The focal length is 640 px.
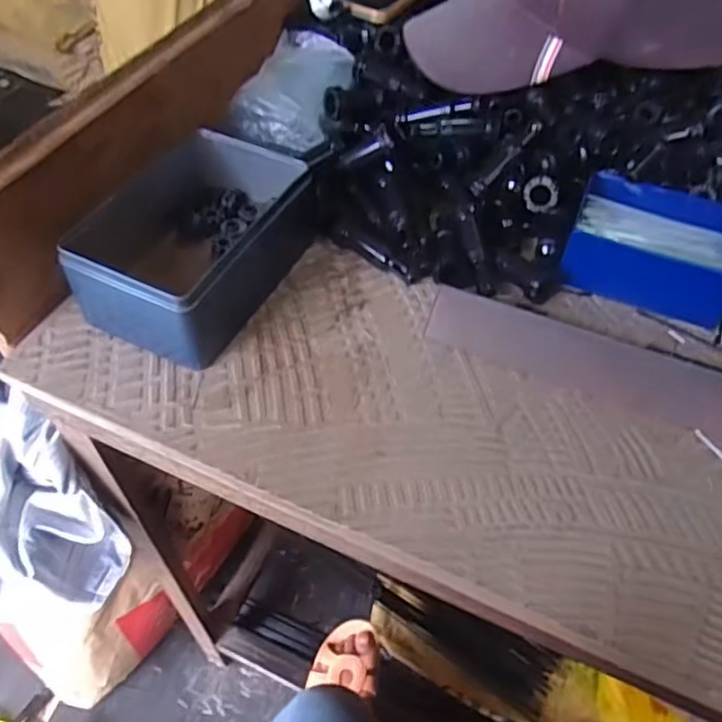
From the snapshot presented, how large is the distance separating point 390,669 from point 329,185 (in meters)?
0.828

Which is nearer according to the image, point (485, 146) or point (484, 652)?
point (485, 146)

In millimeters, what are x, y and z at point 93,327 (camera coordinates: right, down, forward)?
(-173, -21, 413)

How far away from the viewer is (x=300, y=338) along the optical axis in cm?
41.3

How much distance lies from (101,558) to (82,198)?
32.1 centimetres

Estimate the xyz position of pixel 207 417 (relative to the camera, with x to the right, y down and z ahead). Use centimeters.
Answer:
(-8.9, 3.3, 37.2)

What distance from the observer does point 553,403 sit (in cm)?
39.1

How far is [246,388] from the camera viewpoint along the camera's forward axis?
0.386 meters

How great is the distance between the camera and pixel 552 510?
34.6cm

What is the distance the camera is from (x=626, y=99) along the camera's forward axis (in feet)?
1.578

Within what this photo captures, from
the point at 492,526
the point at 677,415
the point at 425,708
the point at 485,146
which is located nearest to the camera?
the point at 492,526

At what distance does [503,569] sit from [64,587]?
0.404 meters

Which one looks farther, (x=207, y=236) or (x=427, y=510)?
(x=207, y=236)

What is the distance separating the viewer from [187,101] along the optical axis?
0.480 meters

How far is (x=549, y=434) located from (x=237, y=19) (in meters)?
0.391

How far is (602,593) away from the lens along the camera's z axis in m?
0.320

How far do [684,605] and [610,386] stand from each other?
0.132 m

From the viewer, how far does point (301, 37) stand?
55.3cm

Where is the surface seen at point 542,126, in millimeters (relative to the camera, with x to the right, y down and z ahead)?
(130, -169, 464)

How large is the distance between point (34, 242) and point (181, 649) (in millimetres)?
832

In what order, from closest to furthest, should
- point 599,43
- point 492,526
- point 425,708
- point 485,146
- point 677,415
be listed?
point 492,526 → point 677,415 → point 599,43 → point 485,146 → point 425,708

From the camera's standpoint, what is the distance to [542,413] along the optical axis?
15.20 inches

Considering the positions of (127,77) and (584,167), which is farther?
(584,167)
